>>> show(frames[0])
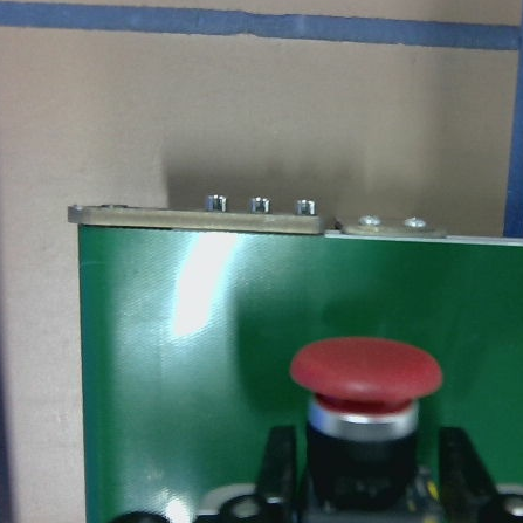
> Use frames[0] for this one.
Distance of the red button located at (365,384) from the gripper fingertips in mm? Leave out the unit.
35
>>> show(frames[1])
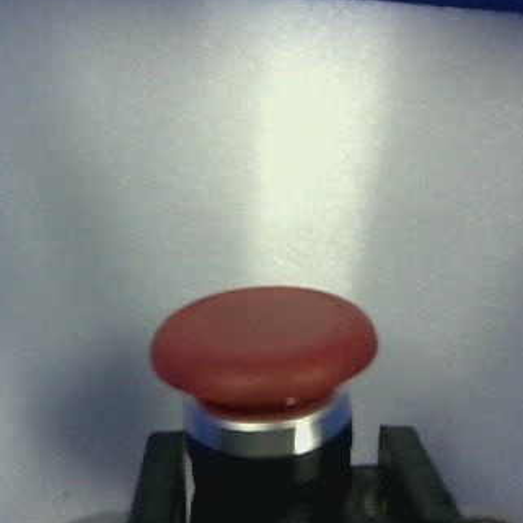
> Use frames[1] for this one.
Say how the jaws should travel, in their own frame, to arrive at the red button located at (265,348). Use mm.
left: 5, up: 36, back: 29
